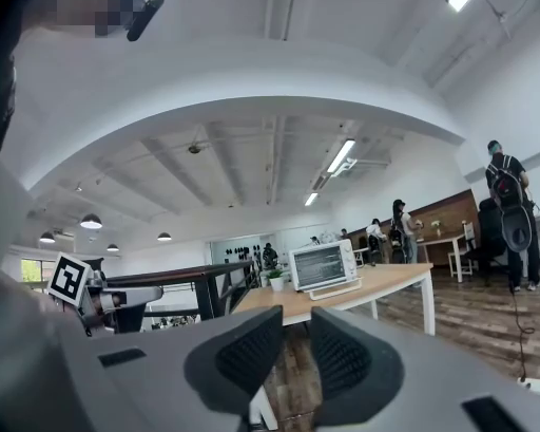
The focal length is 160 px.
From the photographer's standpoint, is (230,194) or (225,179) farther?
(230,194)

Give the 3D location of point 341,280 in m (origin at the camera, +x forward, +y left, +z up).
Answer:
(0.900, -0.450, -0.414)

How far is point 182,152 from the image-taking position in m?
3.764

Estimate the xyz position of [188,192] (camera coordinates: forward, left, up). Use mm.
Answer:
(5585, 2959, 853)

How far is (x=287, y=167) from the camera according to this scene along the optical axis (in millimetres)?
4655

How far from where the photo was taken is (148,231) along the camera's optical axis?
612.2cm

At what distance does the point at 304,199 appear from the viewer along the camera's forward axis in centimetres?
651.4

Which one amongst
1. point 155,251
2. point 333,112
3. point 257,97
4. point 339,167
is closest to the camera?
point 257,97

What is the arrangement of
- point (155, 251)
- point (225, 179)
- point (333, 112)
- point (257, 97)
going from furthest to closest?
point (155, 251) > point (225, 179) > point (333, 112) > point (257, 97)

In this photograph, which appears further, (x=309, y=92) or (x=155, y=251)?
(x=155, y=251)

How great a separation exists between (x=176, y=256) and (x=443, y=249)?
830.7 cm

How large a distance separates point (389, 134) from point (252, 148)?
331.5 centimetres

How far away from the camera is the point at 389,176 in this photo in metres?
3.447

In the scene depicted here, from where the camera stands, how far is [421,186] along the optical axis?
2518mm

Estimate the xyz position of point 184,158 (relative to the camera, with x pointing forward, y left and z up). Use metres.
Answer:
(4.017, 2.310, 1.520)

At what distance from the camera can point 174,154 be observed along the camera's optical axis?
12.390ft

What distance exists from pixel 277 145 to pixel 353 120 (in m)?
1.705

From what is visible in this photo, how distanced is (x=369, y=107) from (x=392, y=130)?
261.5 cm

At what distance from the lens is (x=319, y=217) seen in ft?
21.174

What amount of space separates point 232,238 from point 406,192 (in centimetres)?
590.4

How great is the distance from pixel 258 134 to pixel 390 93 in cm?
250.5

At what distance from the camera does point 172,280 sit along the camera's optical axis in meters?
0.801
